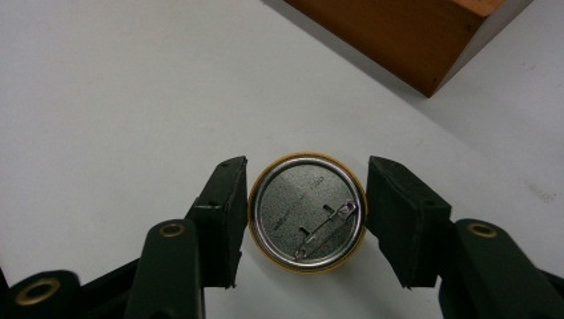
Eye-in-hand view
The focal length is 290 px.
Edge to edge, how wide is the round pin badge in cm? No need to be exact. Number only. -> 4
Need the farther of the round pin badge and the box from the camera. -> box
